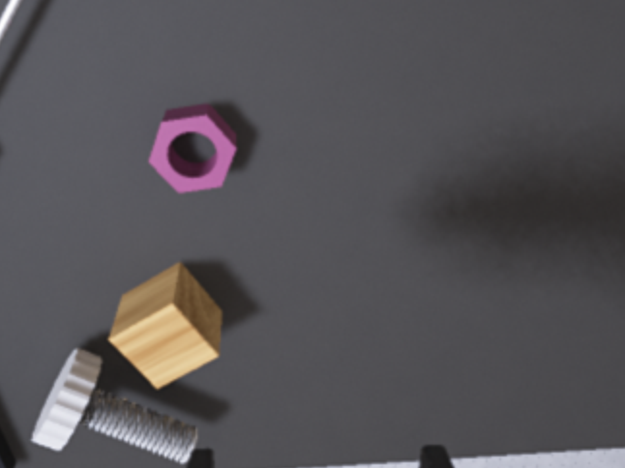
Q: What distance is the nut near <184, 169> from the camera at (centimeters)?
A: 21.4 cm
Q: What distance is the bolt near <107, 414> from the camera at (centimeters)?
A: 24.4 cm
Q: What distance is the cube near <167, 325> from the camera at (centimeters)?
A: 22.0 cm
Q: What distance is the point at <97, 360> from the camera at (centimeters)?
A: 24.4 cm
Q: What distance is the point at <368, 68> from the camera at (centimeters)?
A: 21.1 cm
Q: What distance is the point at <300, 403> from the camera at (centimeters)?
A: 28.2 cm
